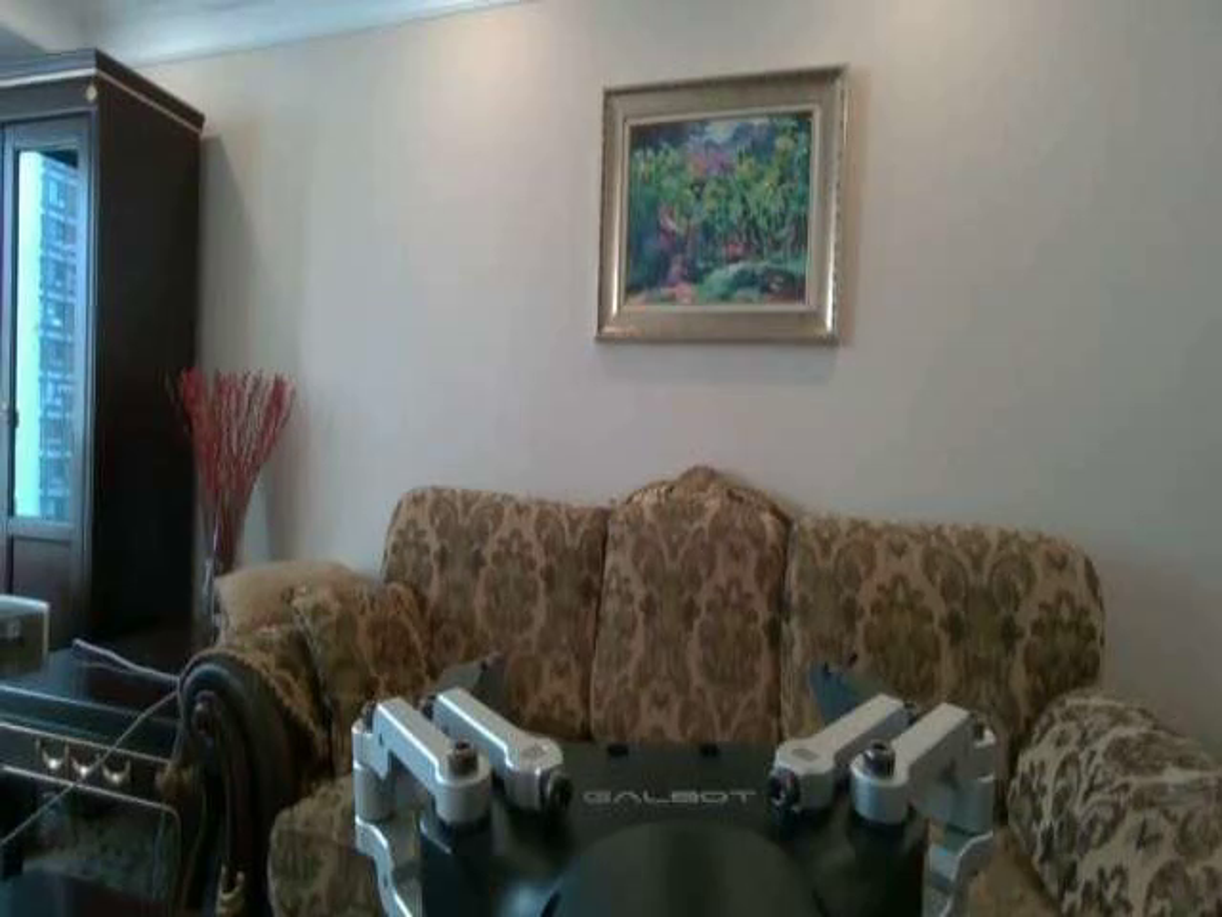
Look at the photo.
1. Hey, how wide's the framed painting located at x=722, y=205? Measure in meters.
0.798
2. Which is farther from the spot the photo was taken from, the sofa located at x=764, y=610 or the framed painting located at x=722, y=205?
framed painting
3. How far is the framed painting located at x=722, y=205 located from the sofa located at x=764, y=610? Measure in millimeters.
1017
